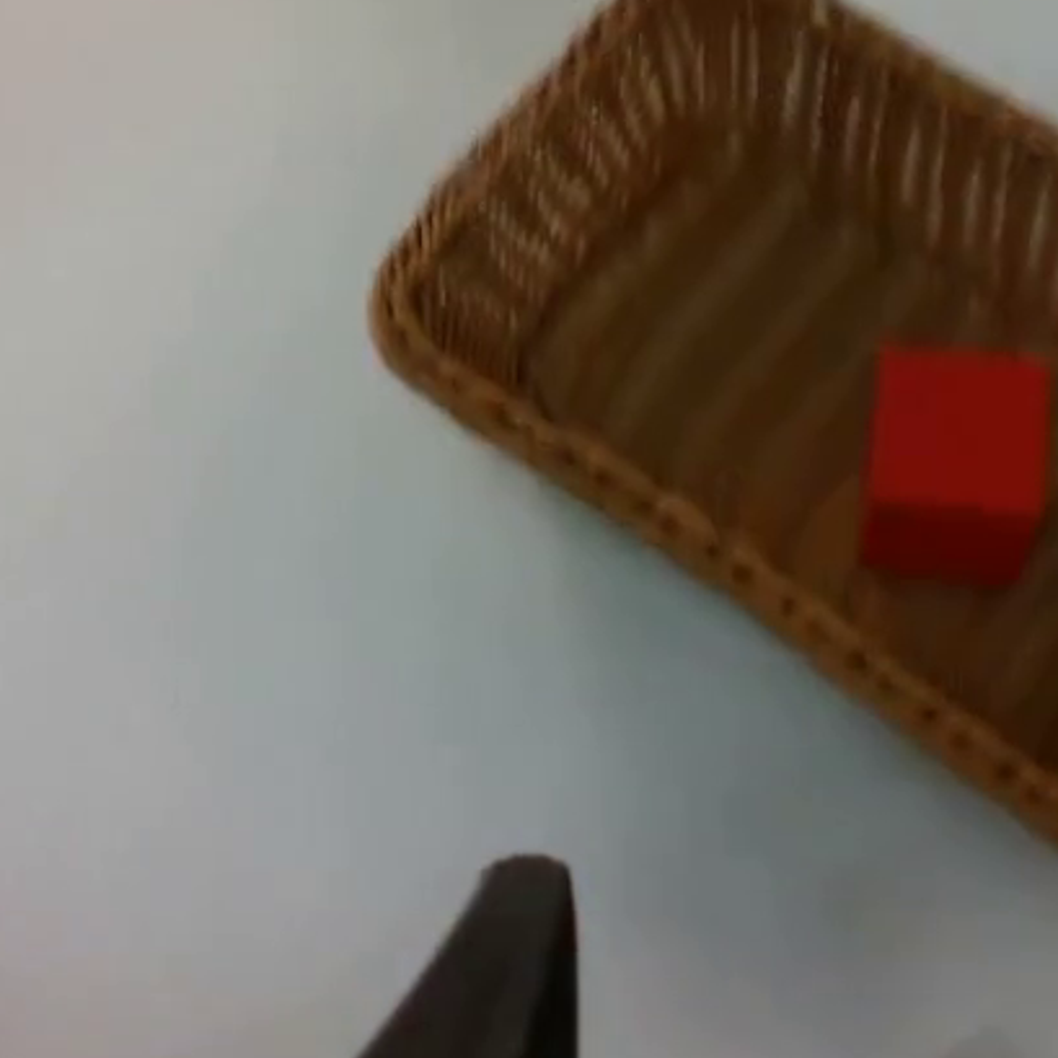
The real-world length of the red block seen at column 960, row 420 comes to approximately 0.070m.
To grasp the red block seen at column 960, row 420, the gripper must open about 0.050m.
